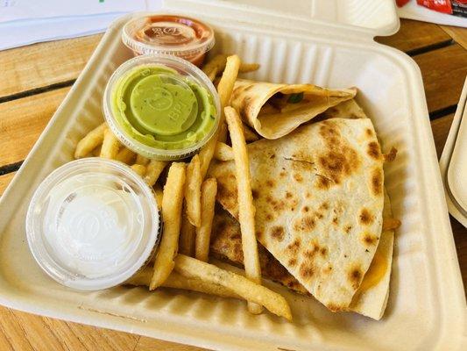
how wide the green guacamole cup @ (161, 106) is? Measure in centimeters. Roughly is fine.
It's about 7 centimeters across.
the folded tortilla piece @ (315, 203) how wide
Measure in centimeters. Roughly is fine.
11 centimeters or so.
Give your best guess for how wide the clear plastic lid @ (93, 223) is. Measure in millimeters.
Somewhere near 71 millimeters.
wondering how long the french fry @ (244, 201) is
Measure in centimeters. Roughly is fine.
It measures roughly 11 centimeters.
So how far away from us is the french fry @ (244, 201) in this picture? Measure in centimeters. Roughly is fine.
Maybe 35 centimeters.
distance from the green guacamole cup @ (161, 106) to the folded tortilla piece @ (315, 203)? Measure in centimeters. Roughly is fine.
Around 11 centimeters, point to point.
